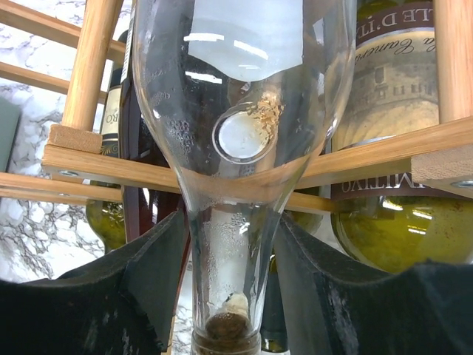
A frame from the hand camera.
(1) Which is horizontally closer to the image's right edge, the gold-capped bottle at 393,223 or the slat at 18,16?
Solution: the gold-capped bottle
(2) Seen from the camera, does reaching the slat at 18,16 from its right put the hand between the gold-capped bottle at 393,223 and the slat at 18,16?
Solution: yes
